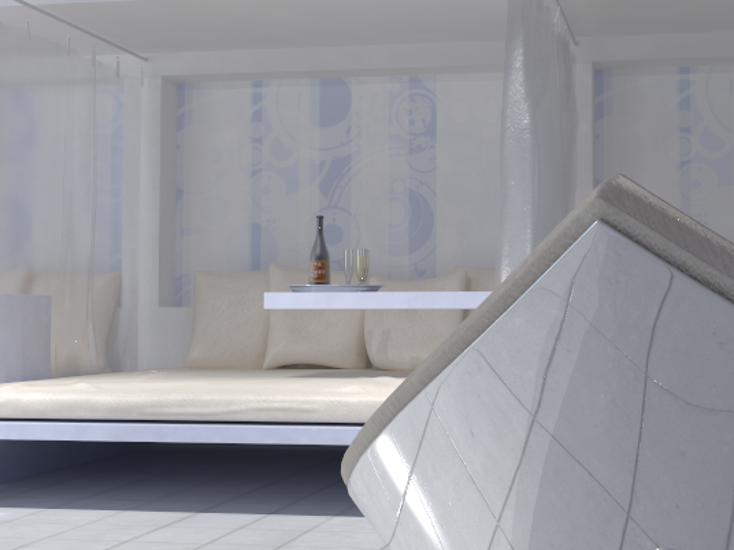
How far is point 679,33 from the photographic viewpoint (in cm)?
564

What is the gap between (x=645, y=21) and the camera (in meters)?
5.42

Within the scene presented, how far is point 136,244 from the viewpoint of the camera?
624 centimetres

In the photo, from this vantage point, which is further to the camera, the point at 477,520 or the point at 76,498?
the point at 76,498

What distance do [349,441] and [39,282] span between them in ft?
6.66

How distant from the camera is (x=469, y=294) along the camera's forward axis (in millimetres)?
4639

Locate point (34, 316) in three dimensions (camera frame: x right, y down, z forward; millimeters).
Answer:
(-1397, 176, 5333)

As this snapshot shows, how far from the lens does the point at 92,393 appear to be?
13.8 feet

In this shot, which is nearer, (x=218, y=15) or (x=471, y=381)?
(x=471, y=381)

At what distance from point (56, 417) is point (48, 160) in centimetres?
161

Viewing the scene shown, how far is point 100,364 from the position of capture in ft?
19.1

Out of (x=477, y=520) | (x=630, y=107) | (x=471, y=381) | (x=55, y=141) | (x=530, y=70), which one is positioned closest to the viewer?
(x=471, y=381)

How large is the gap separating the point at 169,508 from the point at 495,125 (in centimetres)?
272

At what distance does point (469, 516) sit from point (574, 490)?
0.13 metres

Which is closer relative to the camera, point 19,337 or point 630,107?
point 19,337

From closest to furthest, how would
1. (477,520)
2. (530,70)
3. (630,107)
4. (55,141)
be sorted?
1. (477,520)
2. (530,70)
3. (55,141)
4. (630,107)

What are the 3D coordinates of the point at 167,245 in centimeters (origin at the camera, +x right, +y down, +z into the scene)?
(-102, -15, 641)

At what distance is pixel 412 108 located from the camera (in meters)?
6.19

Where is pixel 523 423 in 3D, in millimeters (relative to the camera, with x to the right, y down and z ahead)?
(121, 115, 932)

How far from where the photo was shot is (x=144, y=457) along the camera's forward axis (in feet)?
19.0

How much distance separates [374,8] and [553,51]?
108 cm

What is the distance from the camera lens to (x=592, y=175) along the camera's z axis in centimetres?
574

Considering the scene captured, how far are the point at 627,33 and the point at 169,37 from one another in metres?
2.21
